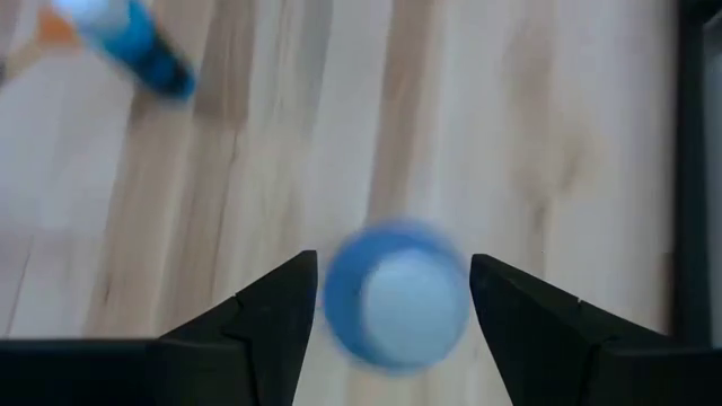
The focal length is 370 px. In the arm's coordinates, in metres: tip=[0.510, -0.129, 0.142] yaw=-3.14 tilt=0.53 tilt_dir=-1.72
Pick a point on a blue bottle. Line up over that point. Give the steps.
Blue bottle: pixel (394, 294)
Spot straight below the gripper: (396, 266)
Error right in the image: about -0.003 m
Error up in the image: about -0.007 m
Image right, in the arm's axes = (cos(yaw), sin(yaw)) = (cos(-3.14), sin(-3.14)) = (-1.000, -0.002)
Image up, in the arm's axes = (-sin(yaw), cos(yaw)) = (0.002, -1.000)
Move = error right * image right + error up * image up = -0.003 * (-1.000, -0.002) + (-0.007) * (0.002, -1.000) = (0.003, 0.007) m
Goal = tip + move = (0.510, -0.129) + (0.003, 0.007) = (0.513, -0.122) m
Length of the move = sqrt(0.003^2 + 0.007^2) = 0.008 m
Lined up already (within 0.02 m)? 0.008 < 0.02, so yes
